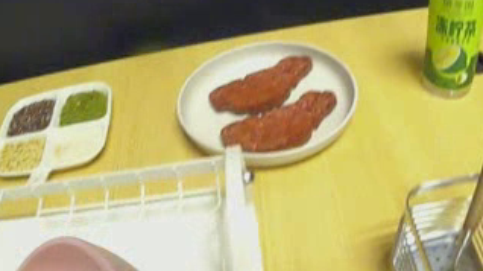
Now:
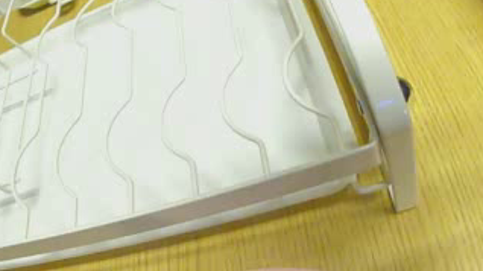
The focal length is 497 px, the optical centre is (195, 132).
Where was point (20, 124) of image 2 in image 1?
out of view
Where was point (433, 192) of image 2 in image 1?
out of view
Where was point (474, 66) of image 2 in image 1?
out of view
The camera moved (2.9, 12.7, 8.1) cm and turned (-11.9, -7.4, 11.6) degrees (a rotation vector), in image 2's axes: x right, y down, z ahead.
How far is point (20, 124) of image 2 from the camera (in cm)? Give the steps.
Same point in image 1: out of view, so can't triangulate
Estimated depth ≈ 38.7 cm
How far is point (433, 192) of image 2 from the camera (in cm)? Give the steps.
Same point in image 1: out of view, so can't triangulate
Estimated depth ≈ 22.6 cm
